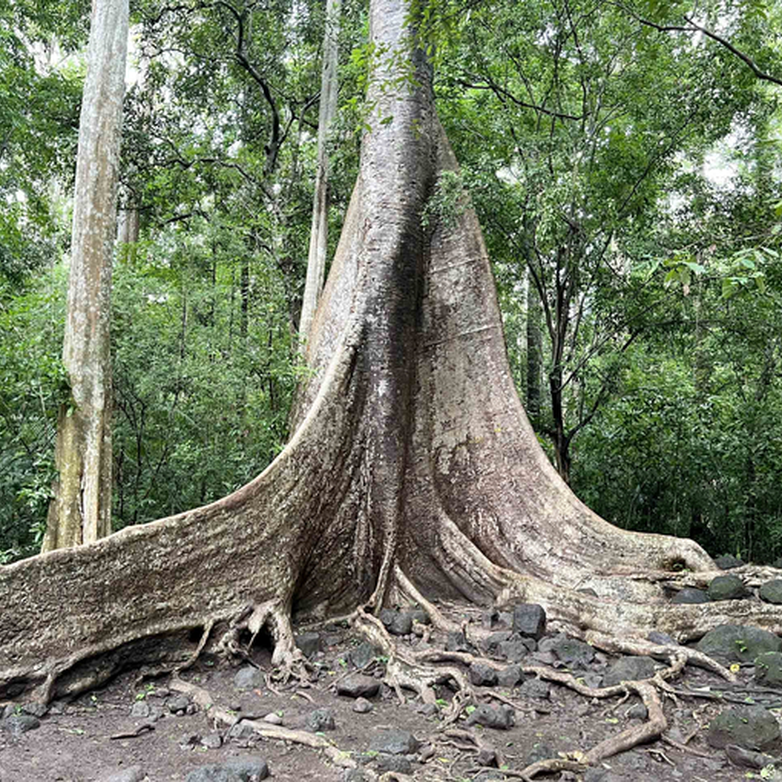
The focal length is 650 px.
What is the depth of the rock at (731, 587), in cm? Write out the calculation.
Opposite edges: (706, 590), (747, 588)
True size ≈ 27.6 cm
Size in pixels = √((747 − 706)² + (590 − 588)²) = 41 px
Depth = focal length × true size / size in pixels = 650 × 27.6 / 41 = 437.6 cm
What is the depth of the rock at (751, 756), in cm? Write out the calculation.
Opposite edges: (724, 748), (773, 762)
True size ≈ 22.4 cm
Size in pixels = √((773 − 724)² + (762 − 748)²) = 51 px
Depth = focal length × true size / size in pixels = 650 × 22.4 / 51 = 285.5 cm
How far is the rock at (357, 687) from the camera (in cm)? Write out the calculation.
Opposite edges: (334, 685), (380, 685)
True size ≈ 26.8 cm
Size in pixels = 380 − 334 = 46 px
Depth = focal length × true size / size in pixels = 650 × 26.8 / 46 = 378.7 cm
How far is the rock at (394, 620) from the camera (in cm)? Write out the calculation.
Opposite edges: (380, 618), (412, 618)
True size ≈ 23.5 cm
Size in pixels = 412 − 380 = 32 px
Depth = focal length × true size / size in pixels = 650 × 23.5 / 32 = 477.3 cm
